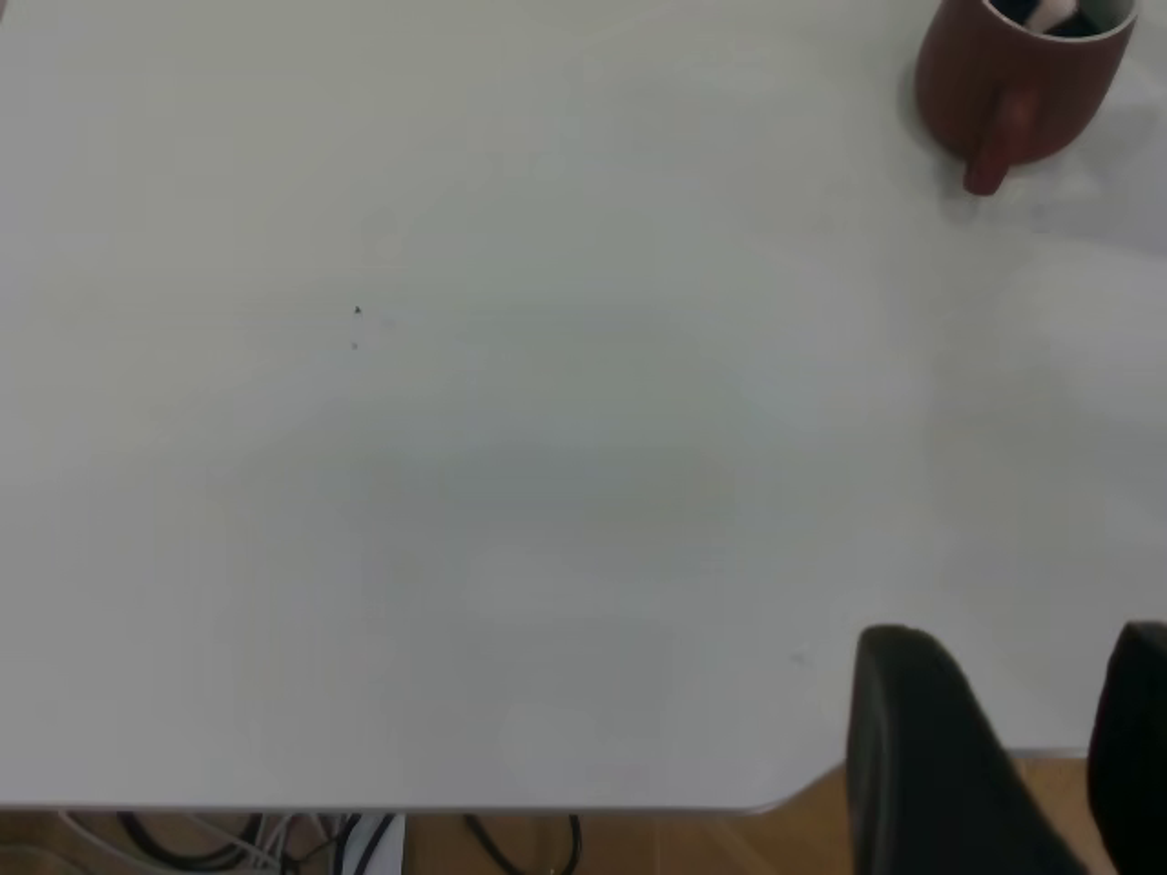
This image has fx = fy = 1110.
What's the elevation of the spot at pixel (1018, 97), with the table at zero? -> ~6.0 cm
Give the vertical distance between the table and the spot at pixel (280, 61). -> ~0.0 cm
